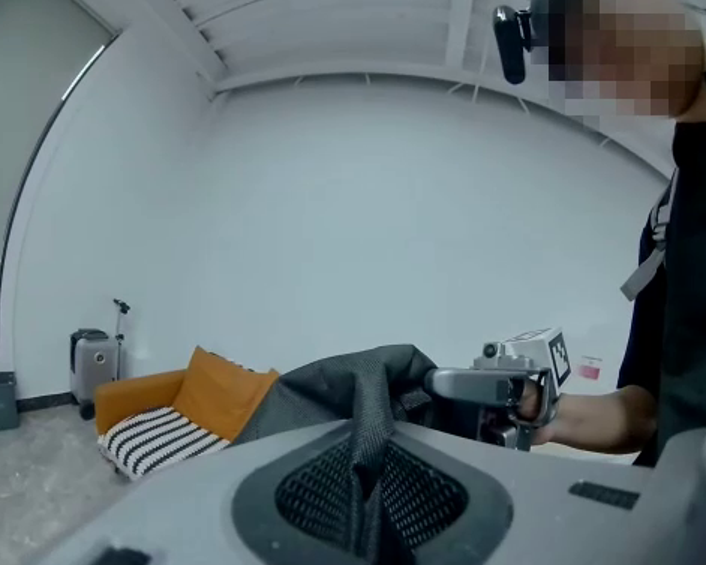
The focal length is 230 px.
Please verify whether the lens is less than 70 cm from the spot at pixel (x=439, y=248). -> No.
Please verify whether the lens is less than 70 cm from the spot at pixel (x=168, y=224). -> No.
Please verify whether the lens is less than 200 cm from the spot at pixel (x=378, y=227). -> Yes.
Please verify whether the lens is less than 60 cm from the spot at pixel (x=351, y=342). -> No.
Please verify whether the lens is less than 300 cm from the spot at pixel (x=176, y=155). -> Yes.
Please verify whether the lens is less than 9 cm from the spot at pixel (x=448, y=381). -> No.
